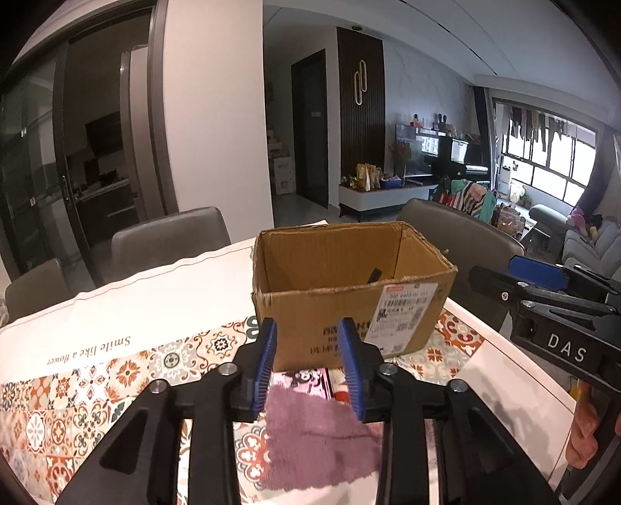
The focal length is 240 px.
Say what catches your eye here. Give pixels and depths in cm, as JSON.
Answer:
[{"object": "open cardboard box", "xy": [349, 307], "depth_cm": 24.1}, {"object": "plain white cloth", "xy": [148, 295], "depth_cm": 45.7}, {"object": "purple cloth", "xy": [318, 443], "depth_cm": 21.6}]

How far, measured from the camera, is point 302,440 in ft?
0.714

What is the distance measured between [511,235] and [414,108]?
2.197 meters

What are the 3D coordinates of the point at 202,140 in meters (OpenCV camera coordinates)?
(-0.586, -0.690, 1.114)

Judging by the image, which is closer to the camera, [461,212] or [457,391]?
[457,391]

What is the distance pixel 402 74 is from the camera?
7.128 feet

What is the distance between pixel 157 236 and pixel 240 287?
1.054 feet

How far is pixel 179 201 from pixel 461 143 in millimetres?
4137

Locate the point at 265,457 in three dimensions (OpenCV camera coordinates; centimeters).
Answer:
(-4.7, 21.8, 20.2)

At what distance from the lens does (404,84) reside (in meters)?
2.267

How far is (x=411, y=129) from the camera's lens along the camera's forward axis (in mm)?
2560

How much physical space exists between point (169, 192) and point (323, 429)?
1.385m

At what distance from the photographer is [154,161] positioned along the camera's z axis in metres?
1.076

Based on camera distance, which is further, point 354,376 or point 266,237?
point 266,237

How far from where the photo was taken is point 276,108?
3.285 metres

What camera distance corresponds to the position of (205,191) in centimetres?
126.4

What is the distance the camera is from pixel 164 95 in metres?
0.868
